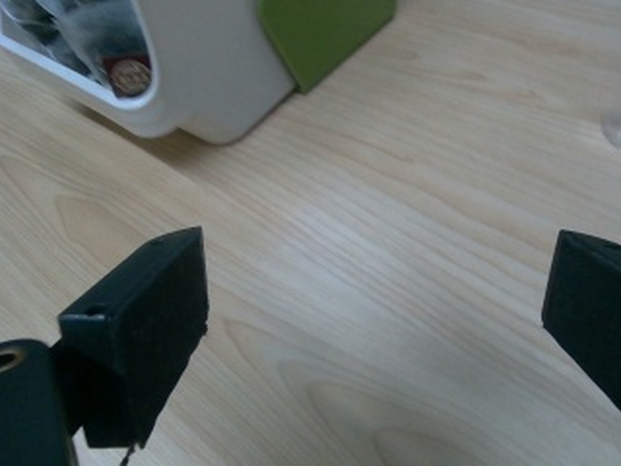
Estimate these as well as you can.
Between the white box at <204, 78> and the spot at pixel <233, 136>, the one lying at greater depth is the spot at pixel <233, 136>.
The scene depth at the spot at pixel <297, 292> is 0.189 metres.
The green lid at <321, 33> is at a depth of 0.256 metres.
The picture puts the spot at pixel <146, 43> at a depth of 0.177 metres.
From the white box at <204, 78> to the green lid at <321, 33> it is 0.090 metres.
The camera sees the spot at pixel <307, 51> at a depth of 0.253 metres.
